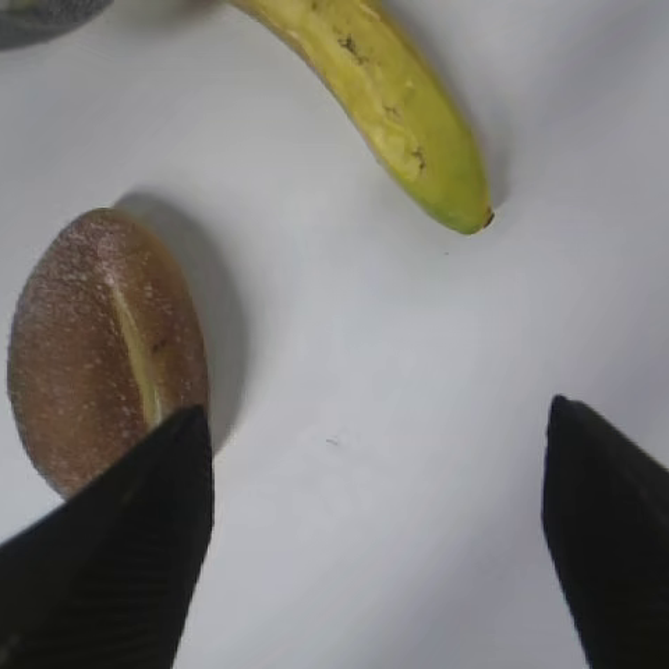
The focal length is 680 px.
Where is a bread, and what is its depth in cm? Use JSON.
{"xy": [108, 351], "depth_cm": 24.0}
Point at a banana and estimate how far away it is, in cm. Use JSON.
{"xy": [349, 41], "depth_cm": 25.1}
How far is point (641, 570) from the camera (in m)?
0.083
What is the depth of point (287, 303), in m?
0.295
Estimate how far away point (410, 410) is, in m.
0.300
